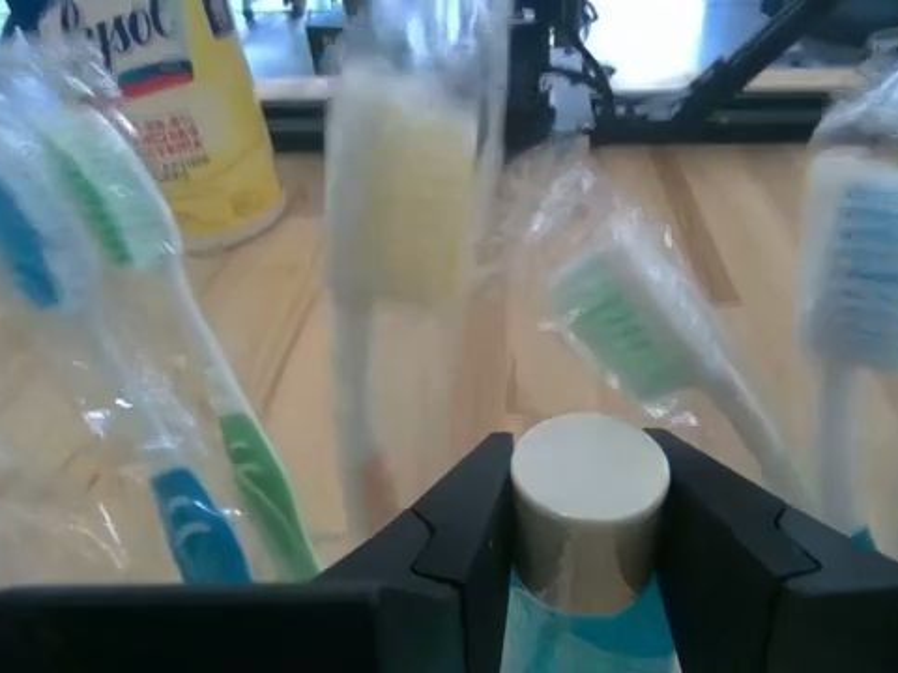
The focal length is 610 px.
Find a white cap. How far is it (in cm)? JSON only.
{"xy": [590, 475], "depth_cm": 8.5}
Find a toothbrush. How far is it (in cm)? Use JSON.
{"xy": [28, 240], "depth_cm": 9.4}
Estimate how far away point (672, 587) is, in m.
0.09
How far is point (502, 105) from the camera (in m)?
0.46
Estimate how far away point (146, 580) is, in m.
0.23
